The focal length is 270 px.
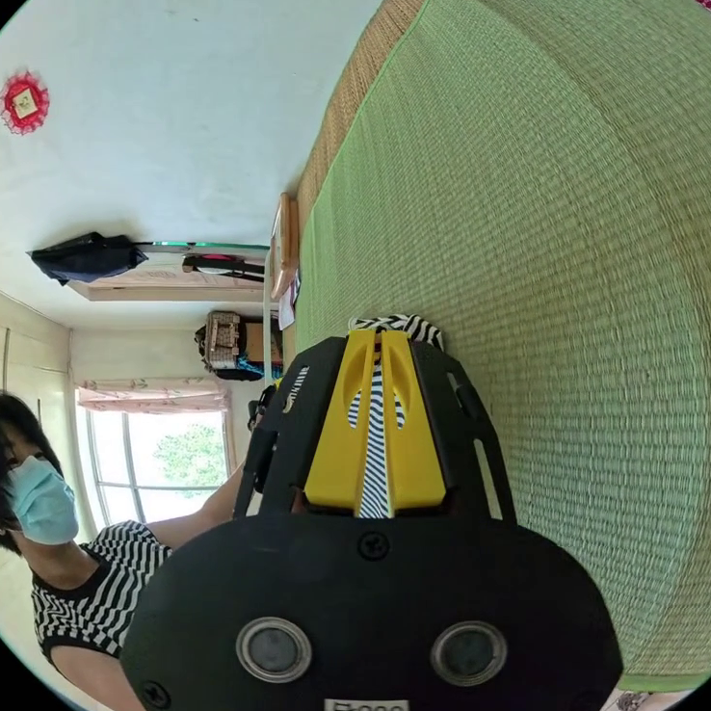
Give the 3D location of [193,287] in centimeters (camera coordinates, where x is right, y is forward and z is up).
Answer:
(-160.9, 235.9, 63.8)

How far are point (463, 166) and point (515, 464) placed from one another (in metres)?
0.286

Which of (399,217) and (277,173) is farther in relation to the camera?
(277,173)

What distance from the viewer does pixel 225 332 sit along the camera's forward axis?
275.3cm

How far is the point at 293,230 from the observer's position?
1053 millimetres

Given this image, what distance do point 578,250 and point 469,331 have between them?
121mm

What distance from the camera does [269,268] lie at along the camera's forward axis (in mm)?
1438

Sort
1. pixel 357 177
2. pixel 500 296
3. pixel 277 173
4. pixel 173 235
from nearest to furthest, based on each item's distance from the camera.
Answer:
pixel 500 296
pixel 357 177
pixel 277 173
pixel 173 235

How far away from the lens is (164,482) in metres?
3.213

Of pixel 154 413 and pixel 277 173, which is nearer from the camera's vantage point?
pixel 277 173

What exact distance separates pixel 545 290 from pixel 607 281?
48mm

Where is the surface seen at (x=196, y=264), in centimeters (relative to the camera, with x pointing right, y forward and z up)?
(-104.5, 153.4, 56.9)

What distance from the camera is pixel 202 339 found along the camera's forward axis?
293.7 centimetres

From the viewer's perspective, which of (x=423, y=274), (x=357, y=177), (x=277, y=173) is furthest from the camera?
(x=277, y=173)

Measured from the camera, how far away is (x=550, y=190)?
0.458 ft

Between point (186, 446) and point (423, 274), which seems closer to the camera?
point (423, 274)

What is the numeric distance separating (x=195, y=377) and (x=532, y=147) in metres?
3.978

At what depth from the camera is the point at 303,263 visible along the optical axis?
3.199ft

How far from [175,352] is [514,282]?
4.016 metres

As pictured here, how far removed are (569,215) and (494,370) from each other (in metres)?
0.135

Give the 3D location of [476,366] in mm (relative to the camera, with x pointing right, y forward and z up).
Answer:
(108, 228, -11)

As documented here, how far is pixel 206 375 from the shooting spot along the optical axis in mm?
3387

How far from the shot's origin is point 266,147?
2.758 ft
